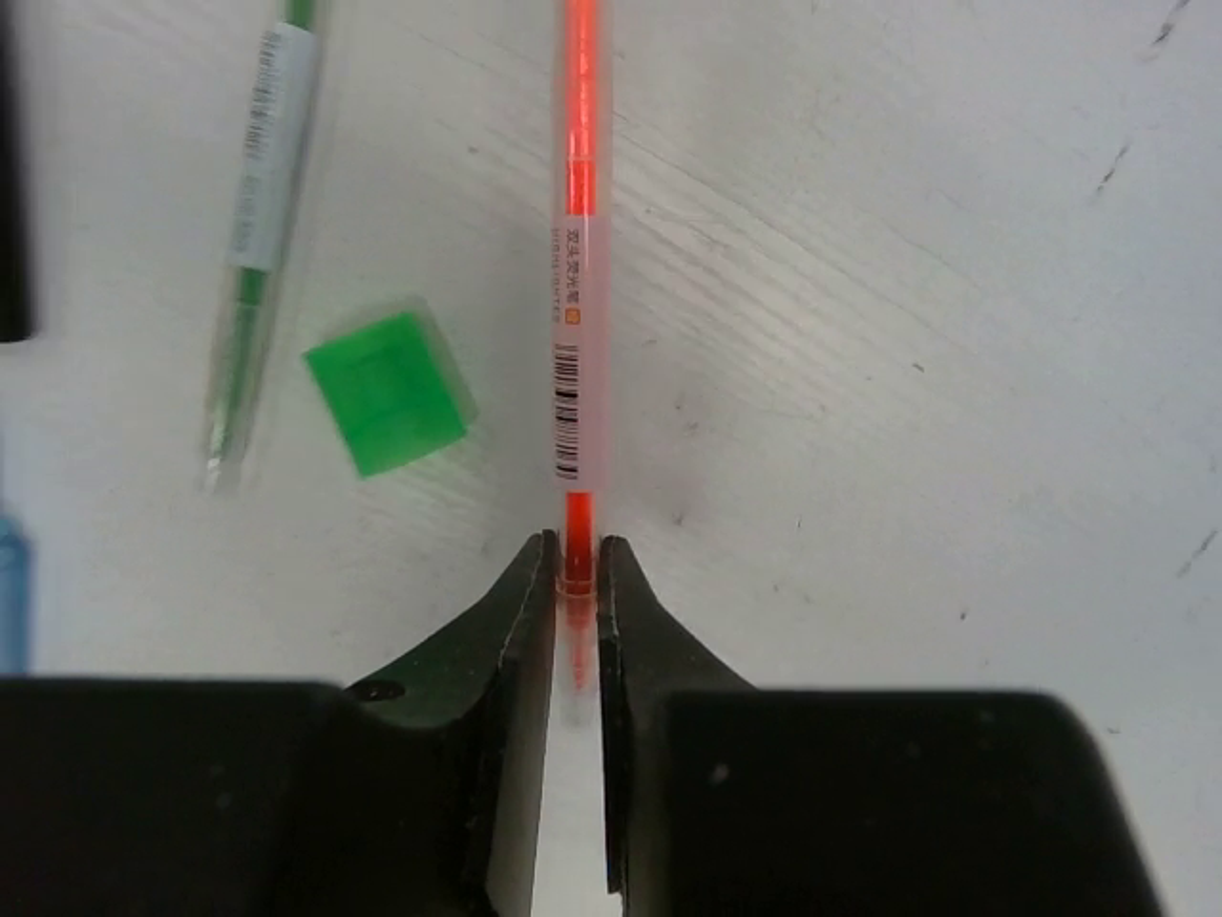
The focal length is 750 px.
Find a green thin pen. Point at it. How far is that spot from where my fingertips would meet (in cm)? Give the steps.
Where the fingertips would meet: at (579, 553), depth ~ 14.9 cm
Green thin pen: at (281, 96), depth ~ 15.5 cm
Ahead = object depth - fingertip depth = 15.5 - 14.9 = 0.6 cm
Right of the fingertips ~ -6.3 cm
Down from the fingertips ~ -9.5 cm
Total distance = sqrt(ahead**2 + right**2 + down**2) = sqrt(0.6**2 + (-6.3)**2 + (-9.5)**2) = 11.4 cm
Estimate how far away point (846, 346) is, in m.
0.178
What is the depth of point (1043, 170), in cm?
17.0
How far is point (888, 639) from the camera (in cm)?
19.8
